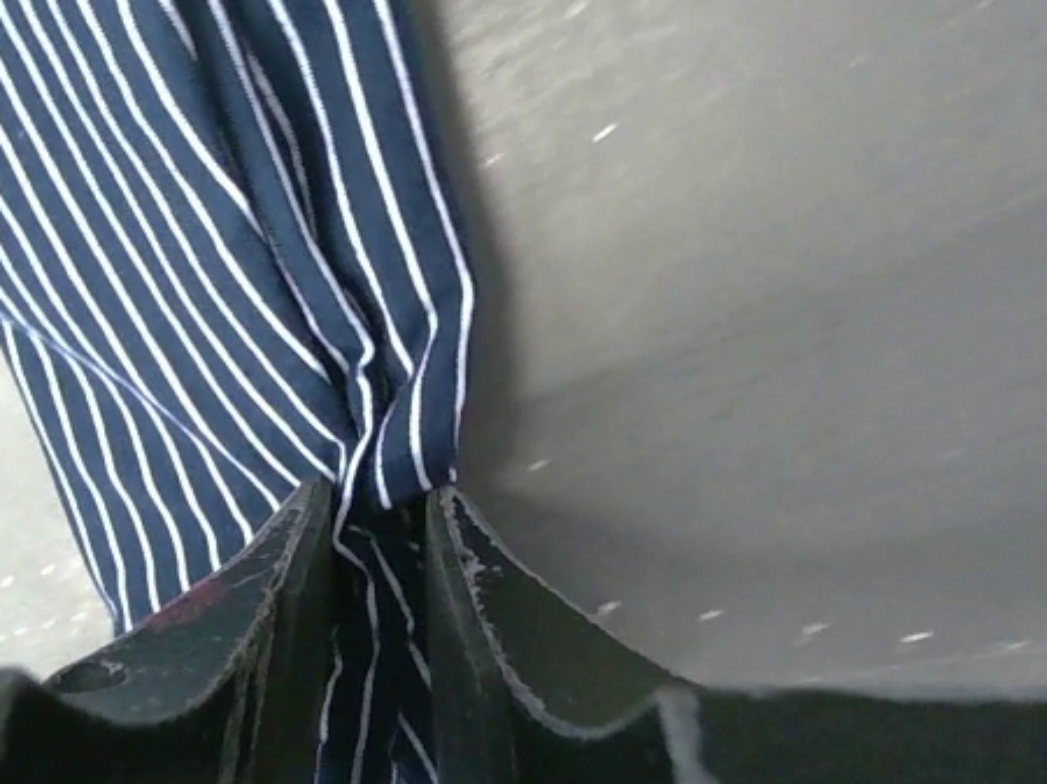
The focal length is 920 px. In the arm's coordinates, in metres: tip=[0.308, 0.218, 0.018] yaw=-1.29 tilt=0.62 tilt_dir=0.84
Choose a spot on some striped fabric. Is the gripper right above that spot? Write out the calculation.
Striped fabric: pixel (119, 31)
Going straight down, the gripper lands at: (379, 499)
Gap right in the picture ≈ -0.039 m
Gap up in the picture ≈ 0.072 m
Picture right, in the arm's axes = (cos(yaw), sin(yaw)) = (cos(-1.29), sin(-1.29)) = (0.277, -0.961)
Picture up, in the arm's axes = (-sin(yaw), cos(yaw)) = (0.961, 0.277)
Move = gap right * picture right + gap up * picture up = -0.039 * (0.277, -0.961) + 0.072 * (0.961, 0.277) = (0.058, 0.057) m
Target = tip + move = (0.308, 0.218) + (0.058, 0.057) = (0.366, 0.275) m
Length of the move = sqrt(0.058^2 + 0.057^2) = 0.081 m
Lined up (within 0.02 m)? 0.081 >= 0.02, so no
